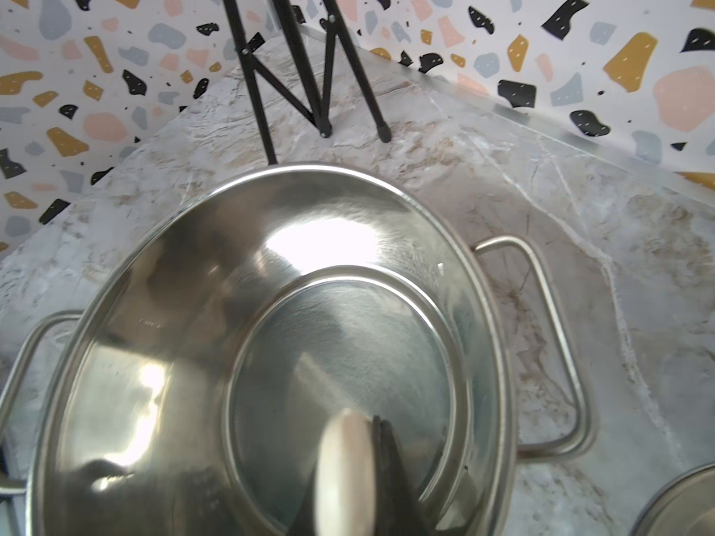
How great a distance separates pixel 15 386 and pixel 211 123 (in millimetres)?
472

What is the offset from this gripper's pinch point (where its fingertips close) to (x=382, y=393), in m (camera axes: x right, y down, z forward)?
(0.023, 0.066, 0.203)

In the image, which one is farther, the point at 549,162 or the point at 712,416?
the point at 549,162

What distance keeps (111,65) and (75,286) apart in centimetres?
35.6

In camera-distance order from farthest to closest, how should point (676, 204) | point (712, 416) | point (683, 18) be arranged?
point (676, 204)
point (683, 18)
point (712, 416)

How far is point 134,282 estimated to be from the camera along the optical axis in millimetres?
220

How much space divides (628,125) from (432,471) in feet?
1.38

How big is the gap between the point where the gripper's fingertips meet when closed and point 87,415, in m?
0.20

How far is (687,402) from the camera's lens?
24.8 cm

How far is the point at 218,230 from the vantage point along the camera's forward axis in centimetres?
24.4

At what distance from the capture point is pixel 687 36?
0.27 meters

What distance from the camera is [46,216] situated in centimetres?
56.0

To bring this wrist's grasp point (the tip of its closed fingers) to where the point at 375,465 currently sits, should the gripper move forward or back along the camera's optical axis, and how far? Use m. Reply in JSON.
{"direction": "back", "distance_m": 0.023}

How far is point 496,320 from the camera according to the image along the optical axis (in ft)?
0.47

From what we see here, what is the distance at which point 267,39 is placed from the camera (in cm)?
66.4

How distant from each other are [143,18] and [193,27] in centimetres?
8.1

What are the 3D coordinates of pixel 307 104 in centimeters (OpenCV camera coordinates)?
(-8.5, -25.7, 50.6)

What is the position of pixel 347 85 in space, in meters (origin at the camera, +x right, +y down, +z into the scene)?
(-0.016, -0.287, 0.505)

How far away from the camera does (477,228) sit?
0.35 m

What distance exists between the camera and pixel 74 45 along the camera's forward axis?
1.560 ft

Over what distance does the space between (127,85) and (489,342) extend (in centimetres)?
71.1

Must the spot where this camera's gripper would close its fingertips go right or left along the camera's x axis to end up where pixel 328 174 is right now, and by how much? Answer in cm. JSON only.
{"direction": "left", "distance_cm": 2.2}

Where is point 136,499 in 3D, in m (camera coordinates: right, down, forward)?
(-0.144, 0.140, 0.198)

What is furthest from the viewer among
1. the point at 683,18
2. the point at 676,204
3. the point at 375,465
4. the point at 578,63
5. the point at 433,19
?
the point at 433,19

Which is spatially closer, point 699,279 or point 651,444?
point 651,444

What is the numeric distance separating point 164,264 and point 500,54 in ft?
1.51

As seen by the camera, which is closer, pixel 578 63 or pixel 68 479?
pixel 68 479
